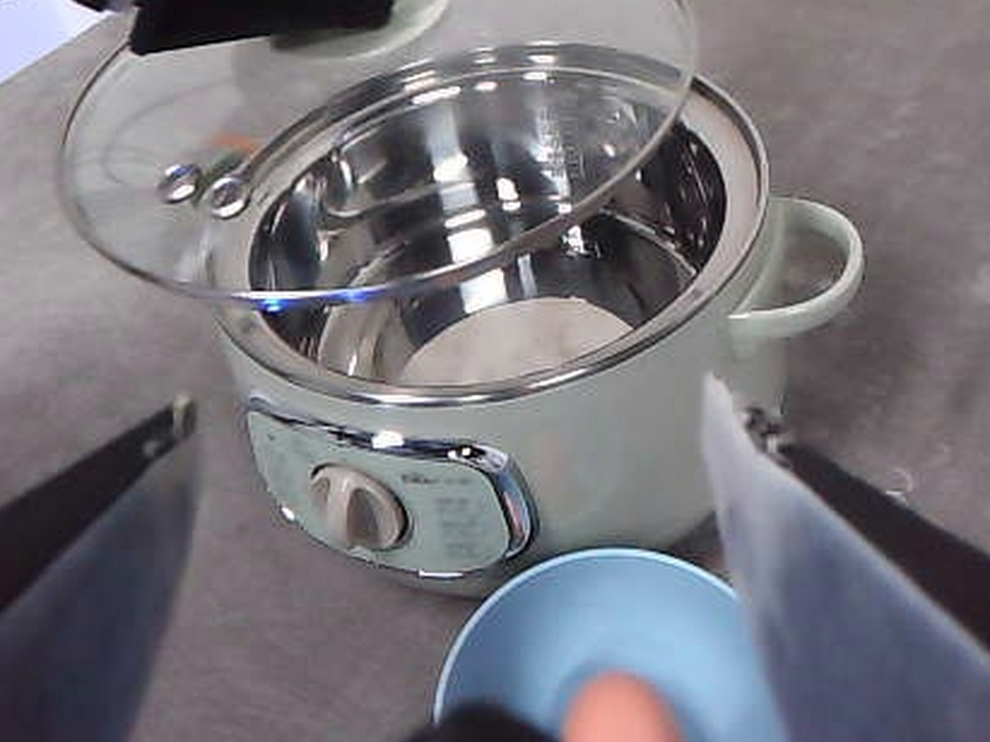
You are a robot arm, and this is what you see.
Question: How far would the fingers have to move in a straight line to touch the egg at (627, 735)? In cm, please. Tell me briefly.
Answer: approx 27.8 cm

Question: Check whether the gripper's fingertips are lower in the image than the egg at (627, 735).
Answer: no

